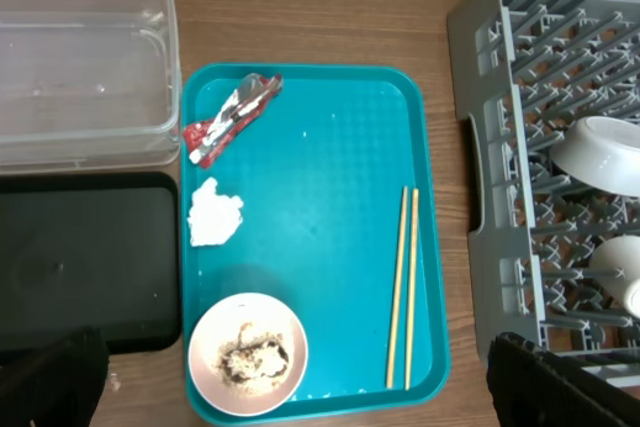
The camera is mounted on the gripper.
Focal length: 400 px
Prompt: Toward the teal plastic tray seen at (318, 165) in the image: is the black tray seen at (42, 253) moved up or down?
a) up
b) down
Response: a)

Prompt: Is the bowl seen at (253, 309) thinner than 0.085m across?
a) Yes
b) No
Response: b)

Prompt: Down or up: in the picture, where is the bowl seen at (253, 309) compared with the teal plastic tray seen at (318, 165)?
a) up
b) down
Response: b)

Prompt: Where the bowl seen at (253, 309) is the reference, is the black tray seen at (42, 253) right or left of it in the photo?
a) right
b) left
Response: b)

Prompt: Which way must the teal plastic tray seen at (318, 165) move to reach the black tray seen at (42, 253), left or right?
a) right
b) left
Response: b)

